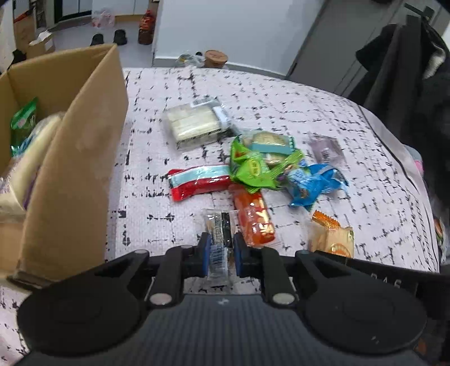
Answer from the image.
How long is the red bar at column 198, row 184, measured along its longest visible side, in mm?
55 millimetres
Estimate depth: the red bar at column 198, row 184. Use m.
0.185 metres
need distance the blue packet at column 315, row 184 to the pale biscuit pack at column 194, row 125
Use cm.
13.7 centimetres
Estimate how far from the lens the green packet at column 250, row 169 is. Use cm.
17.0 centimetres
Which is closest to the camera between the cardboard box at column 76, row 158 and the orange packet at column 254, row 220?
the cardboard box
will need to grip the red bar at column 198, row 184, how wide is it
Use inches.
1.0 inches
